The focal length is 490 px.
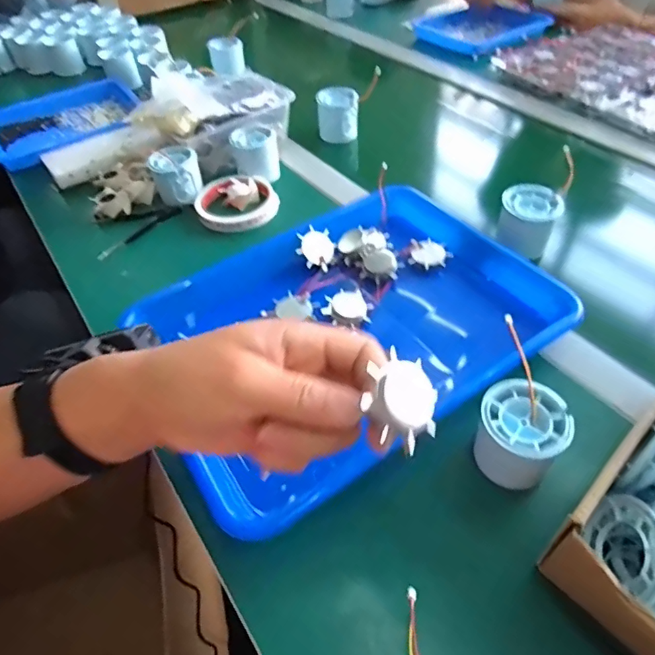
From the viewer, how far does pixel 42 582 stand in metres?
0.90

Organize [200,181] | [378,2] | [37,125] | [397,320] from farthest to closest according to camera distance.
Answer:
[378,2]
[37,125]
[200,181]
[397,320]

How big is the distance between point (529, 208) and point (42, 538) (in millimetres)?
970

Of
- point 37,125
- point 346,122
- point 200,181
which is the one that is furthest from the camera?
point 37,125

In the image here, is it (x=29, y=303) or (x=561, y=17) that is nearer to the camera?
(x=29, y=303)

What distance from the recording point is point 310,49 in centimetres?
121.4

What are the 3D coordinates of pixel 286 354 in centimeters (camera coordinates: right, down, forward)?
(-2.0, 1.3, 24.4)

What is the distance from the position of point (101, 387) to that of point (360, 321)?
0.23m

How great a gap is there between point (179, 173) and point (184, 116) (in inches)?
2.93

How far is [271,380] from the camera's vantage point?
229mm

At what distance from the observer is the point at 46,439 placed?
263mm

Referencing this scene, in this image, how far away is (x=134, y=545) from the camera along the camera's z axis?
0.97m

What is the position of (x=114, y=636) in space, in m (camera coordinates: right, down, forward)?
(-0.405, 0.588, 0.941)

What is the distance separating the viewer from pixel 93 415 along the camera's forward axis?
261mm

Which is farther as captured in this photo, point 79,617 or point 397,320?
point 79,617

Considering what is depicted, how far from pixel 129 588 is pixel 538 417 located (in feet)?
3.09

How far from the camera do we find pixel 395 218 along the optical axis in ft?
1.72

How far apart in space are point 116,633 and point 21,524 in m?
0.28

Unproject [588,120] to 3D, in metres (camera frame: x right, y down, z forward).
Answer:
(0.362, -0.288, 0.687)

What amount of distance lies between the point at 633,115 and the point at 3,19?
3.513 ft

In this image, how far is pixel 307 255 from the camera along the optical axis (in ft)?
1.59

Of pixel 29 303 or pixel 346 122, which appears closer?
pixel 346 122

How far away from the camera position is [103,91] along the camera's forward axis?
0.80 metres
